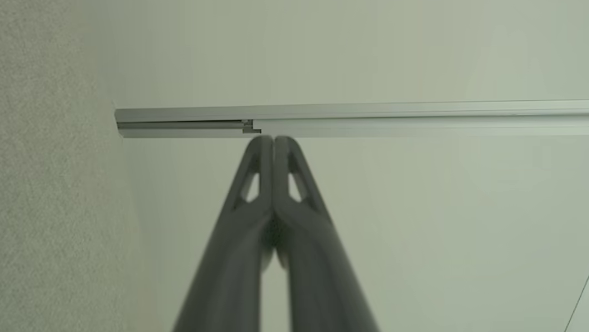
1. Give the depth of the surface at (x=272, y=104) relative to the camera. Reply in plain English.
It's about 0.734 m away.
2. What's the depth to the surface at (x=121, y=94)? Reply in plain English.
0.710 m, roughly.
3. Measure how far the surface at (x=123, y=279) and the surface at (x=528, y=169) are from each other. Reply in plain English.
Around 0.769 m.
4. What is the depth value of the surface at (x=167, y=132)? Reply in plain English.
It's roughly 0.758 m from the lens.
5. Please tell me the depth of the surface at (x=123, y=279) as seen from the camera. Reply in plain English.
0.420 m or so.
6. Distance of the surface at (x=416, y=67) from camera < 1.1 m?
yes
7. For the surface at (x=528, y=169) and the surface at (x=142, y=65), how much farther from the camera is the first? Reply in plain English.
The surface at (x=528, y=169) is farther by 0.147 m.
